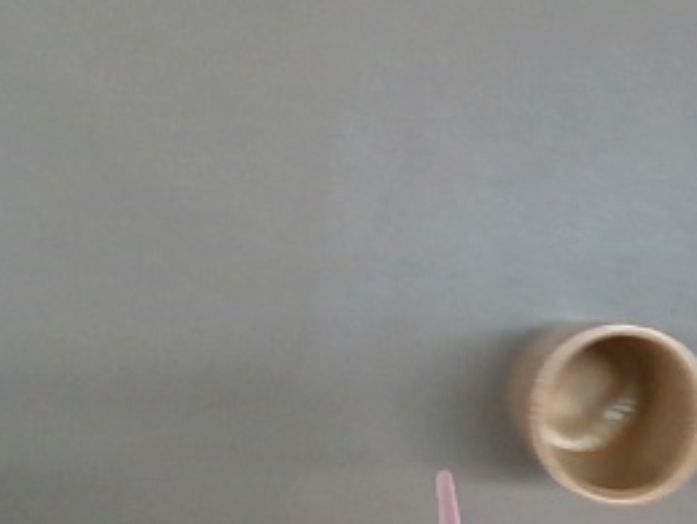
Question: Find the depth of the spot at pixel <162, 194>. (Unit: cm)
Answer: Around 57.3 cm.

Question: Guess how far the orange-brown cylindrical cup @ <614, 415> is from the lens. (Unit: cm)
Answer: It's 54.6 cm away.

Question: Depth to the spot at pixel <558, 229>, please. (Unit: cm)
Answer: 55.7 cm.

Question: Tell me the distance between the camera and the spot at pixel <165, 393>. (Unit: cm)
Answer: About 57.2 cm from the camera.

Question: Work out how far the spot at pixel <687, 1> is from the camera's viewpoint. (Unit: cm)
Answer: It's roughly 55.3 cm from the lens.

Question: What is the depth value of the spot at pixel <386, 506> in cm?
Answer: The spot at pixel <386, 506> sits about 56.2 cm away.

